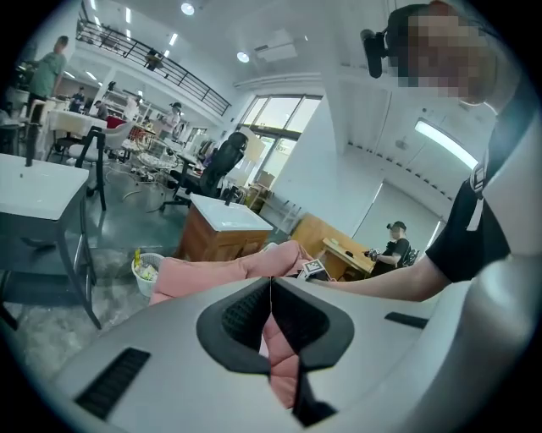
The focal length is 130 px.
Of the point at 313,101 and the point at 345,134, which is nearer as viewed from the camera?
the point at 345,134

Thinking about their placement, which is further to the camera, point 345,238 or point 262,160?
point 262,160

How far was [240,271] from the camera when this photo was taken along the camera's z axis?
638 mm

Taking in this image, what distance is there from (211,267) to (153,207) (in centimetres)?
137.0

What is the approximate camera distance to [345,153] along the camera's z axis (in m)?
2.800

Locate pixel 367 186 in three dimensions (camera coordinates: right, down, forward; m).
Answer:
(2.300, -0.675, 2.547)

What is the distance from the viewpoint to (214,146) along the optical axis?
5.305 metres

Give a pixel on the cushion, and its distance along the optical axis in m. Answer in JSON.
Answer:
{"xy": [212, 271], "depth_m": 0.578}

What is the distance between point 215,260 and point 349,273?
94.61 inches

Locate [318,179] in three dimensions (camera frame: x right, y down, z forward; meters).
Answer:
(1.256, -0.913, 3.112)

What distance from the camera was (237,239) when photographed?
0.878 metres

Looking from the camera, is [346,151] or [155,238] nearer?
[155,238]

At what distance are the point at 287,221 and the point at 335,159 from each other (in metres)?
2.034

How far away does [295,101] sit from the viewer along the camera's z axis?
402.1cm

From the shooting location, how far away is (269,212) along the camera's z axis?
3.552 m

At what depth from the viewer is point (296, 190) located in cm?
337.0

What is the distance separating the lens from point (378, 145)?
204.1 cm

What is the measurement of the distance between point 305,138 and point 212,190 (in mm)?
3245
